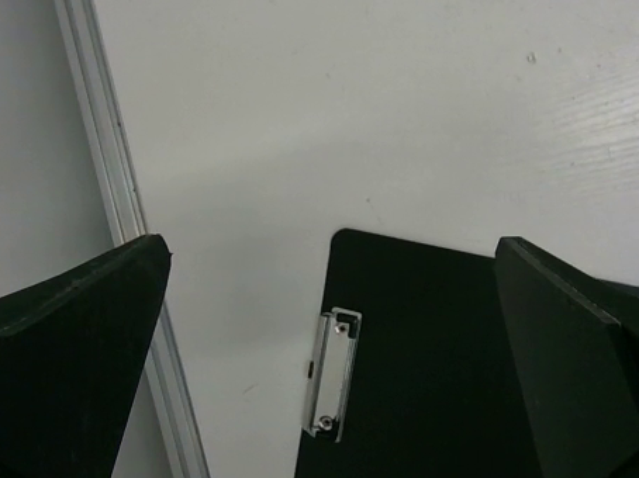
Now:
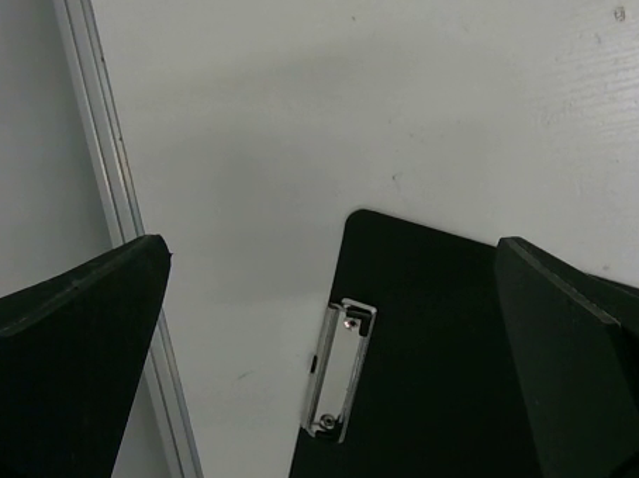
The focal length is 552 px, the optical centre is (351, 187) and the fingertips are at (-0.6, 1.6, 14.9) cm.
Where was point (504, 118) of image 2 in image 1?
[453, 144]
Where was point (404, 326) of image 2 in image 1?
[388, 329]
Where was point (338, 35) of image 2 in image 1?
[316, 89]
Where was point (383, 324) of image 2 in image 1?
[369, 327]
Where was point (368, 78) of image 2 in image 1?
[341, 121]
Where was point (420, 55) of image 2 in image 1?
[382, 99]
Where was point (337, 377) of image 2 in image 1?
[332, 380]
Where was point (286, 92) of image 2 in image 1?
[275, 138]
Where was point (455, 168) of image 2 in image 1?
[418, 188]
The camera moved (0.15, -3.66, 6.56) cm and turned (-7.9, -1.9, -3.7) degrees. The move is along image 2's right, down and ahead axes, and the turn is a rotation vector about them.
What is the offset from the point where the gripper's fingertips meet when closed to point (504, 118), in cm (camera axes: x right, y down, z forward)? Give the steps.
Match in image 1: (453, 144)
Lens distortion: small
Without the rotation = (453, 144) rotated by (7.9, 1.9, 3.7) degrees = (479, 73)
Shift in y = 73 - 118 = -45 px
Pixels from centre = 73 - 187 = -114 px
Depth = (focal length * move down - pixels from centre * move ahead) / shift = (552 * (-3.66) - (-114) * 6.56) / (-45) = (-2020.32 - (-747.84)) / (-45) = -1272.48 / (-45) = 28.3 cm
Right of the camera = (x - centre x) * depth / focal length = (504 - 351) * 28.3 / 552 = 7.8 cm
Down from the camera = (y - centre y) * depth / focal length = (118 - 187) * 28.3 / 552 = -3.5 cm
Offset = (right, down, depth) - fingertips = (7.8, -3.5, 28.3) - (-0.6, 1.6, 14.9) = (8.4, -5.1, 13.4) cm
Would the fingertips close on that exact spot? no
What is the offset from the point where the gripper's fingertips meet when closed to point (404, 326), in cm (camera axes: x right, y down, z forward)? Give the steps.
Match in image 1: (388, 329)
Lens distortion: small
Without the rotation = (388, 329) rotated by (7.9, 1.9, 3.7) degrees = (399, 253)
Shift in y = 253 - 326 = -73 px
Pixels from centre = 253 - 187 = 66 px
Depth = (focal length * move down - pixels from centre * move ahead) / shift = (552 * (-3.66) - 66 * 6.56) / (-73) = (-2020.32 - 432.96) / (-73) = -2453.28 / (-73) = 33.6 cm
Right of the camera = (x - centre x) * depth / focal length = (404 - 351) * 33.6 / 552 = 3.2 cm
Down from the camera = (y - centre y) * depth / focal length = (326 - 187) * 33.6 / 552 = 8.5 cm
Offset = (right, down, depth) - fingertips = (3.2, 8.5, 33.6) - (-0.6, 1.6, 14.9) = (3.8, 6.9, 18.7) cm
Would the fingertips close on that exact spot? no
